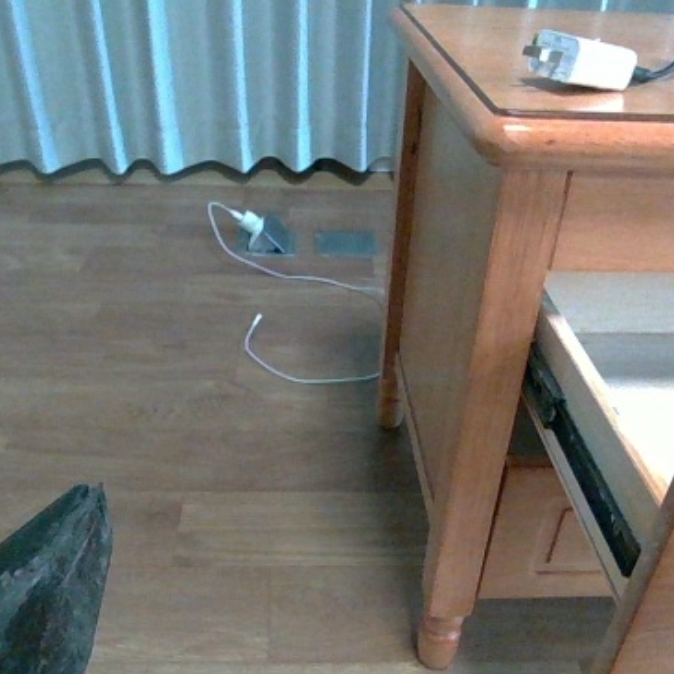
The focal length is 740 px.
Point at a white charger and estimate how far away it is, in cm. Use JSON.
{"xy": [564, 58], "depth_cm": 39.4}
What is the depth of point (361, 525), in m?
0.829
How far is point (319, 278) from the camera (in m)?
1.337
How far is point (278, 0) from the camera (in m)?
1.528
